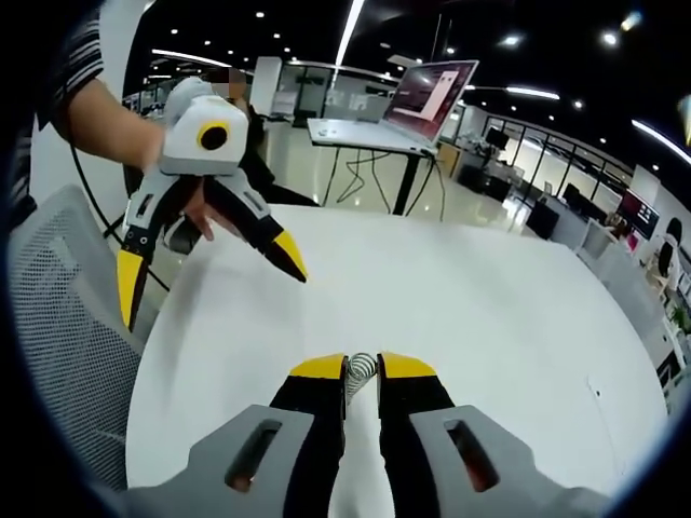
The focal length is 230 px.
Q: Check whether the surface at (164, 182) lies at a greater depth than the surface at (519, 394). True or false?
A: False.
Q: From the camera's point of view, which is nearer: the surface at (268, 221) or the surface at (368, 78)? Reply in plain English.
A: The surface at (268, 221) is closer.
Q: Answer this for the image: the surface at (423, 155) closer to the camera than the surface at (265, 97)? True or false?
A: True.
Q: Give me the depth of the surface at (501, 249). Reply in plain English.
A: I'd say 46.3 cm.
